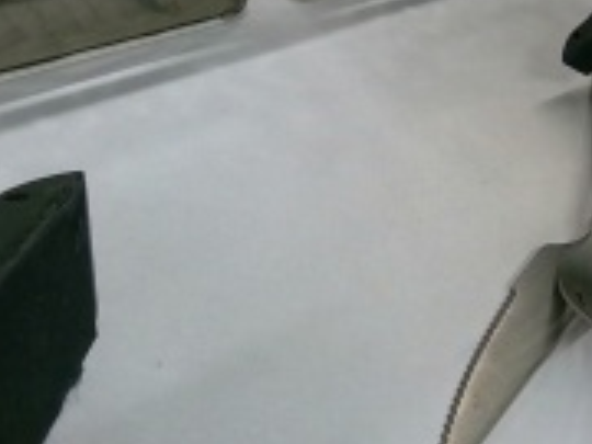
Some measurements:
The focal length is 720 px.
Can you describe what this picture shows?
A close view of a plain white surface with a dark gripper finger at the left and part of a toothed metal blade at the lower right.
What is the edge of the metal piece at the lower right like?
Serrated, with small teeth
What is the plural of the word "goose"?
Geese
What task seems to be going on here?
Possibly reaching for a metal tool
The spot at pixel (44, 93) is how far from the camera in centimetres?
23.5
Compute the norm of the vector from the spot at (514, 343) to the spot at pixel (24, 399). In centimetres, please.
17.1
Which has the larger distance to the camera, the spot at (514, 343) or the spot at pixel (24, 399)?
spot at (514, 343)
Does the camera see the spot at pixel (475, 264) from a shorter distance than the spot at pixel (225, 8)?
Yes.
